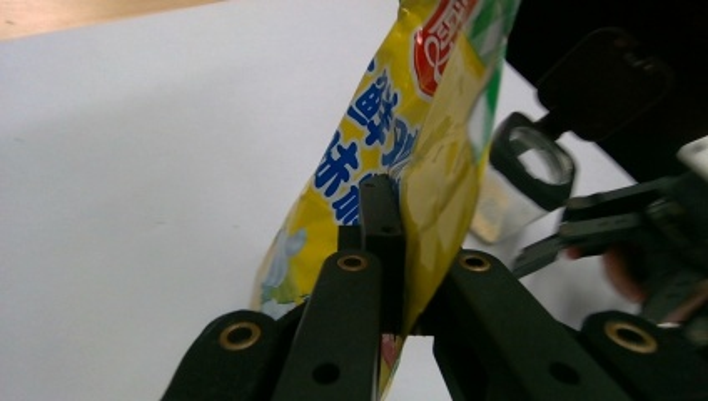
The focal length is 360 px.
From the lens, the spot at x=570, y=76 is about 29.1 cm away.
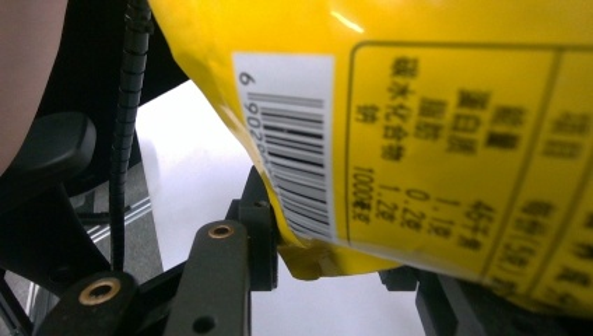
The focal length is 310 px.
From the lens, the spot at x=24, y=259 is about 28.5 cm away.
